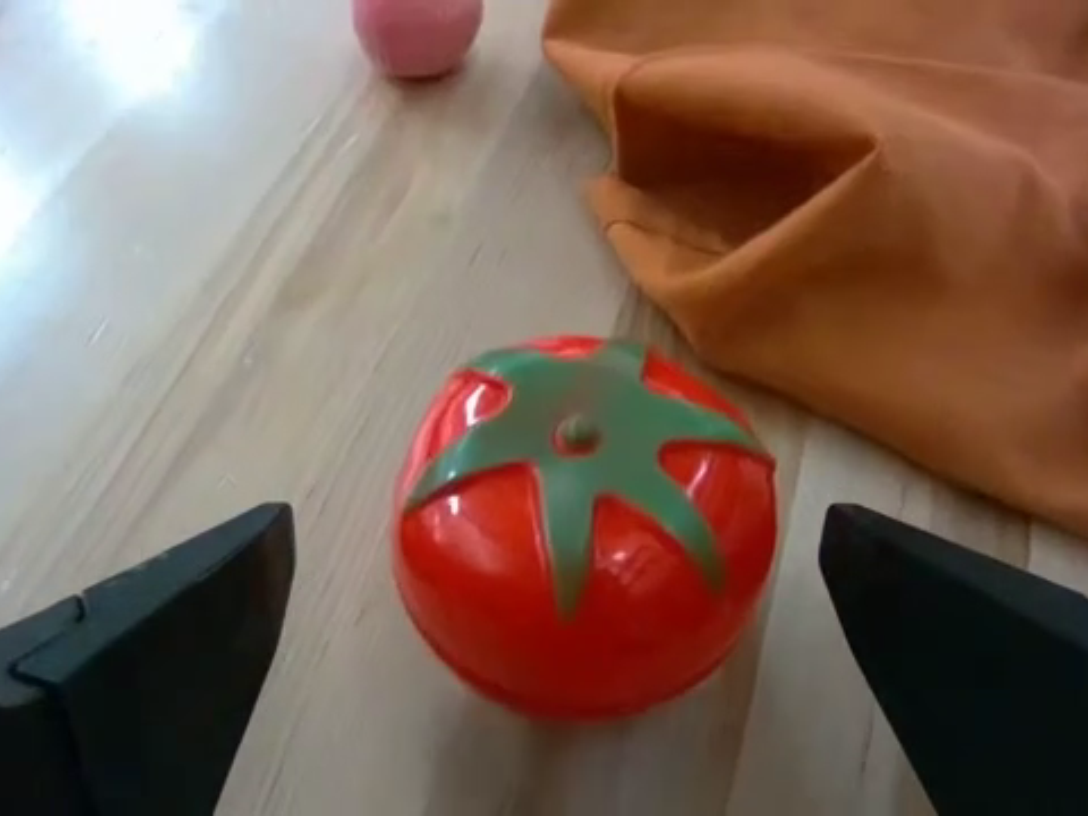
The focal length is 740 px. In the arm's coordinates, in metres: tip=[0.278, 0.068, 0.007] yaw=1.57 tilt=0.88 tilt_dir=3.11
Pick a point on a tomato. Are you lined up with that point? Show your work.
Tomato: at (585, 527)
Where the gripper would land, going straight down: (575, 542)
Offset right in the image: about -0.001 m
Offset up in the image: about -0.007 m (as if seen from straight overhead; perspective puts the point's pixel above the landing spot)
Image right, in the arm's axes = (cos(yaw), sin(yaw)) = (cos(1.57), sin(1.57)) = (0.001, 1.000)
Image up, in the arm's axes = (-sin(yaw), cos(yaw)) = (-1.000, 0.001)
Move = offset right * image right + offset up * image up = -0.001 * (0.001, 1.000) + (-0.007) * (-1.000, 0.001) = (0.007, -0.001) m
Goal = tip + move = (0.278, 0.068) + (0.007, -0.001) = (0.285, 0.067) m
Length of the move = sqrt(0.007^2 + (-0.001)^2) = 0.007 m
Lined up (within 0.02 m)? 0.007 < 0.02, so yes
